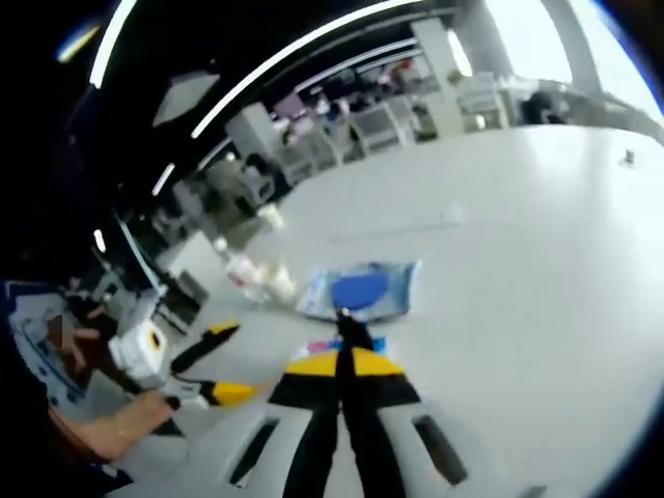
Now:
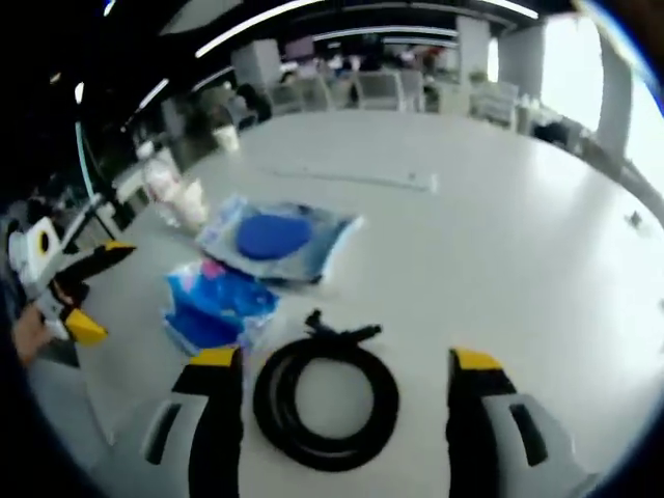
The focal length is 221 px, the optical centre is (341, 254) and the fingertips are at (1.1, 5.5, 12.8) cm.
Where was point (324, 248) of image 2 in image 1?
[403, 288]
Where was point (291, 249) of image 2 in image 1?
[378, 295]
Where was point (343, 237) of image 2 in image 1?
[413, 277]
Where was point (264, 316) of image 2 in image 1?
[382, 348]
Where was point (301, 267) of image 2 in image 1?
[391, 305]
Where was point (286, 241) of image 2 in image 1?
[373, 291]
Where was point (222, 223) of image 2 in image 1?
[314, 292]
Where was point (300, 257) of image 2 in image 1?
[388, 299]
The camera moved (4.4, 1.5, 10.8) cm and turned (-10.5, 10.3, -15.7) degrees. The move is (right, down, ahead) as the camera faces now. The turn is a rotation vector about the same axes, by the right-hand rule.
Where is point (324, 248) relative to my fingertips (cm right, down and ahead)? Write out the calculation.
Same point in image 1: (403, 288)
Lens distortion: too large to triangulate
Depth ≈ 23.4 cm
Right of the camera = (x - centre x) × depth / focal length = (324 - 341) × 23.4 / 221 = -1.8 cm
Down from the camera = (y - centre y) × depth / focal length = (248 - 254) × 23.4 / 221 = -0.6 cm
Offset = (right, down, depth) - fingertips = (-1.8, -0.6, 23.4) - (1.1, 5.5, 12.8) = (-2.9, -6.1, 10.6) cm
Would closing now pinch that exact spot? no
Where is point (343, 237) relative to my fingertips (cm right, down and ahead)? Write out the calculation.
Same point in image 1: (413, 277)
Lens distortion: too large to triangulate
Depth ≈ 22.1 cm
Right of the camera = (x - centre x) × depth / focal length = (343 - 341) × 22.1 / 221 = 0.2 cm
Down from the camera = (y - centre y) × depth / focal length = (237 - 254) × 22.1 / 221 = -1.7 cm
Offset = (right, down, depth) - fingertips = (0.2, -1.7, 22.1) - (1.1, 5.5, 12.8) = (-0.9, -7.2, 9.3) cm
Would closing now pinch that exact spot? no
